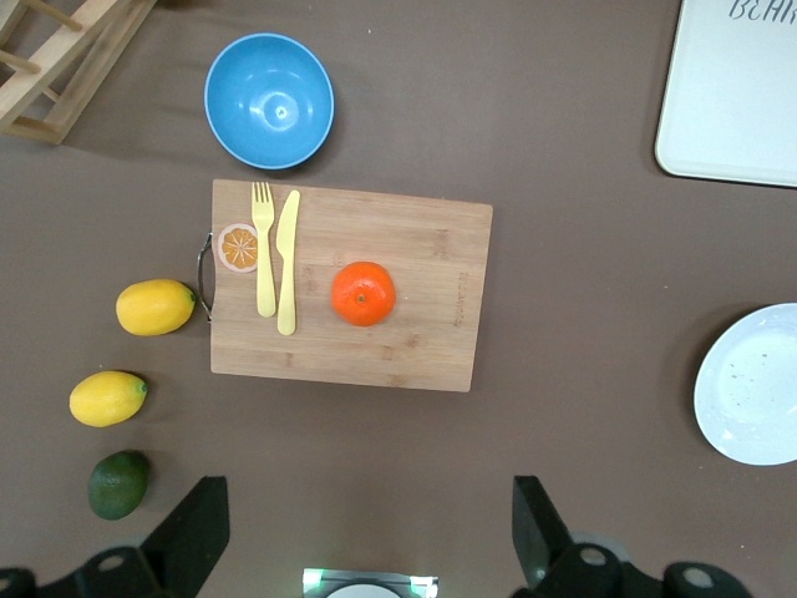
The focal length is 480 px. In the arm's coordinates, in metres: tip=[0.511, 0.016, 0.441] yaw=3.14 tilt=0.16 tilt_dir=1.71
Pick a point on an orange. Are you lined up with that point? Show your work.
Orange: pixel (364, 292)
Where the gripper would land: (384, 274)
Offset right in the image ≈ -0.023 m
Offset up in the image ≈ -0.014 m
Image right, in the arm's axes = (cos(yaw), sin(yaw)) = (cos(3.14), sin(3.14)) = (-1.000, 0.002)
Image up, in the arm's axes = (-sin(yaw), cos(yaw)) = (-0.002, -1.000)
Move = offset right × image right + offset up × image up = -0.023 × (-1.000, 0.002) + (-0.014) × (-0.002, -1.000) = (0.023, 0.014) m
Goal = tip + move = (0.511, 0.016) + (0.023, 0.014) = (0.534, 0.030) m
Length of the move = √(0.023² + 0.014²) = 0.027 m
Lined up (within 0.02 m)? 0.027 ≥ 0.02, so no
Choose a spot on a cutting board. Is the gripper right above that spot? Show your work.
Cutting board: pixel (430, 243)
Where the gripper would land: (384, 274)
Offset right in the image ≈ 0.055 m
Offset up in the image ≈ 0.030 m
Image right, in the arm's axes = (cos(yaw), sin(yaw)) = (cos(3.14), sin(3.14)) = (-1.000, 0.002)
Image up, in the arm's axes = (-sin(yaw), cos(yaw)) = (-0.002, -1.000)
Move = offset right × image right + offset up × image up = 0.055 × (-1.000, 0.002) + 0.030 × (-0.002, -1.000) = (-0.055, -0.030) m
Goal = tip + move = (0.511, 0.016) + (-0.055, -0.030) = (0.456, -0.014) m
Length of the move = √((-0.055)² + (-0.030)²) = 0.063 m
Lined up (within 0.02 m)? 0.063 ≥ 0.02, so no
